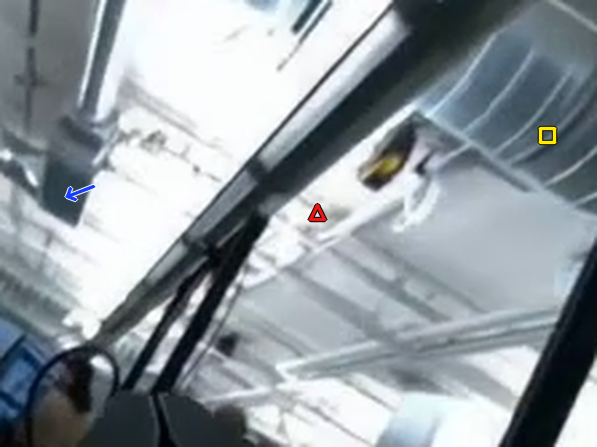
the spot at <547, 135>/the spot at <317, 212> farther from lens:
The spot at <317, 212>
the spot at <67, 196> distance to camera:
514 centimetres
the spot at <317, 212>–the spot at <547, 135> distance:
184 centimetres
